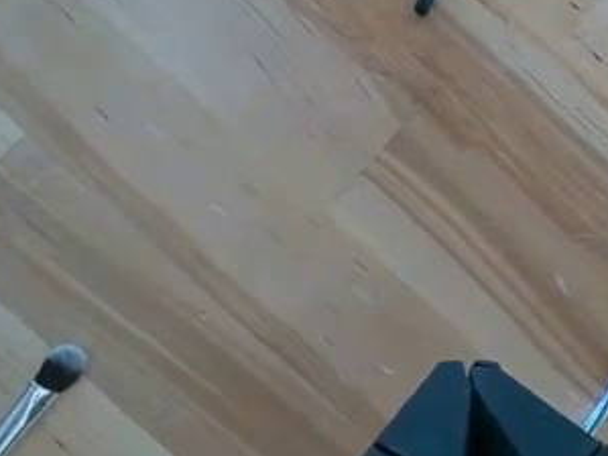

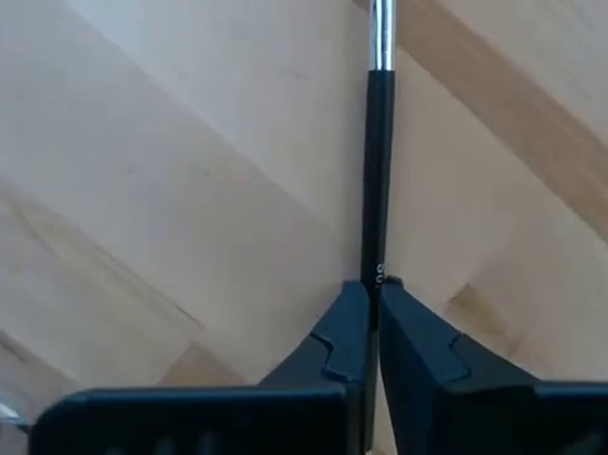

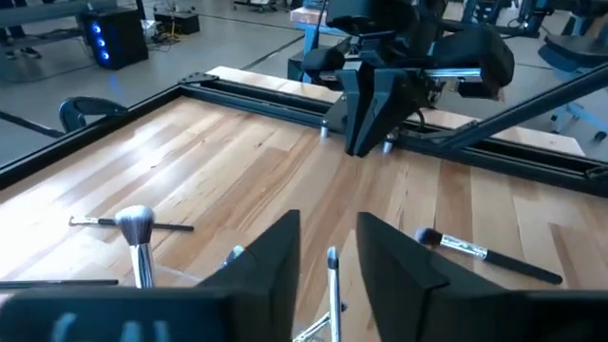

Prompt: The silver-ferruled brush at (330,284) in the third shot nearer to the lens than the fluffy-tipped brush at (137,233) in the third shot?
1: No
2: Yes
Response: 2

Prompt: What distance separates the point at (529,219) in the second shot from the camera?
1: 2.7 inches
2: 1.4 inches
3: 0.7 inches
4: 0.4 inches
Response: 1

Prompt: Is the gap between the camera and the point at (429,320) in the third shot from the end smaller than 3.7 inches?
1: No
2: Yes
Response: 1

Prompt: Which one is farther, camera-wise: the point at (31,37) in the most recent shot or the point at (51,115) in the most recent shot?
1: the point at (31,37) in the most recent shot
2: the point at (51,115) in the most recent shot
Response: 1

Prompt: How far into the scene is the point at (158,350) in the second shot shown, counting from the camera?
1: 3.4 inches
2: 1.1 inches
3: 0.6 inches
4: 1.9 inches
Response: 1

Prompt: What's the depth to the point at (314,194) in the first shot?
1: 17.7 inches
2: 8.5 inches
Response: 2

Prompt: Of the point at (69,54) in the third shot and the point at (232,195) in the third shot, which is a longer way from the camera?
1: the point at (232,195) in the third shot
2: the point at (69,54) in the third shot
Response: 2

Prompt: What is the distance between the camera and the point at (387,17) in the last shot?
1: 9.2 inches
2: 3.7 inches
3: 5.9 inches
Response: 1

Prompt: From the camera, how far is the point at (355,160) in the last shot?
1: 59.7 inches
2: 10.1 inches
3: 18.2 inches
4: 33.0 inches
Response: 3

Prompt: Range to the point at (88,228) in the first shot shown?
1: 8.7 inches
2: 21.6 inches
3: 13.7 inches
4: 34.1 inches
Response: 1

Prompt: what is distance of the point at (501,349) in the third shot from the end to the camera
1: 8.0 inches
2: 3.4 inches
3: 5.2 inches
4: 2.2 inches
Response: 1

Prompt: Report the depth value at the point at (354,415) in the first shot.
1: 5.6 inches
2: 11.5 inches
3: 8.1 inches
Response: 3

